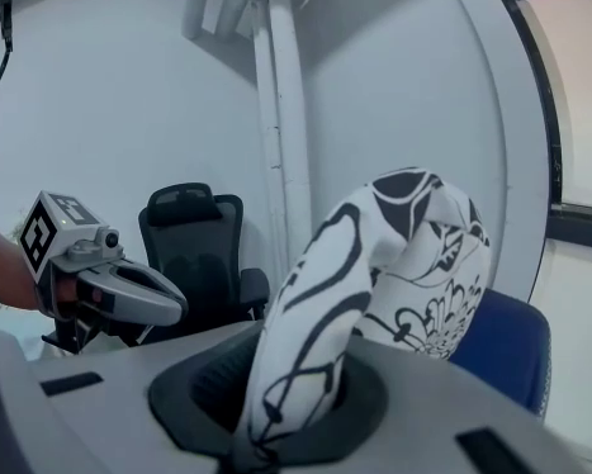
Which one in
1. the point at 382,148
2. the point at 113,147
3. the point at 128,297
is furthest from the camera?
the point at 113,147

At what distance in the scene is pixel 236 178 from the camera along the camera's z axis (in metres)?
1.01

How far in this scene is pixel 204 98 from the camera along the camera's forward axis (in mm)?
827

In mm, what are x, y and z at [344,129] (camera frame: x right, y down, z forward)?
(188, -397, 658)

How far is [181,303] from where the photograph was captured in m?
0.16

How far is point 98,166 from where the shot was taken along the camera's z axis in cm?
62.4

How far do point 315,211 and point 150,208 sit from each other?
0.77 meters

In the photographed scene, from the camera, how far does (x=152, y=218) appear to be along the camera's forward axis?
71.7cm

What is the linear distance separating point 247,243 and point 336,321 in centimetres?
110.8

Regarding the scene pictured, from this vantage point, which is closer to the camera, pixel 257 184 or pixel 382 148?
pixel 382 148

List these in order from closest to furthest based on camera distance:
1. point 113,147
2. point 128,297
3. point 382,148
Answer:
point 128,297 → point 382,148 → point 113,147

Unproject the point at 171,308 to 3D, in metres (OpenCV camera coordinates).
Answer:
(-0.114, 0.069, 0.151)

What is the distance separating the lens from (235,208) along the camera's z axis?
86.3cm

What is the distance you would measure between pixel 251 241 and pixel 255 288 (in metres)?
0.65

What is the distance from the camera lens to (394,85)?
44.1cm

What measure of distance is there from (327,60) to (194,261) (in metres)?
1.05

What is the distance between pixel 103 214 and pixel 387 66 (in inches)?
52.63

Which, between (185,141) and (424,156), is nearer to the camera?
(424,156)

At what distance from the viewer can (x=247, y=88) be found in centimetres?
92.7

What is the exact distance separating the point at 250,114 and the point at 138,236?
0.93m

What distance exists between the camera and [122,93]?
1.953ft

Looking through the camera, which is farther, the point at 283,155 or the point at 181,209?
the point at 181,209

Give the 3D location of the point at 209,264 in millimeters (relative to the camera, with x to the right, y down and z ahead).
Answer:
(-400, 131, 833)
